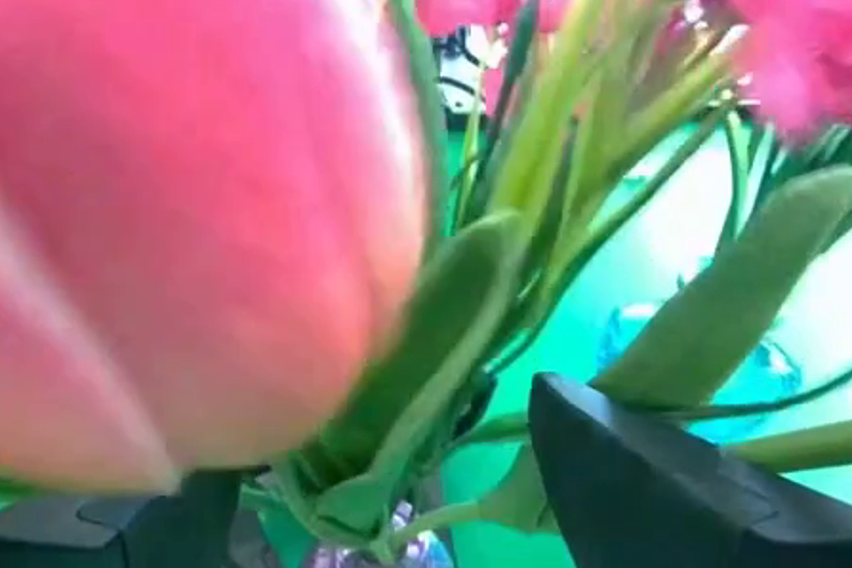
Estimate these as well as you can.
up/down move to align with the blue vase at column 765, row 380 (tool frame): down 0.077 meters
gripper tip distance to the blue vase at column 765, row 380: 0.251 meters
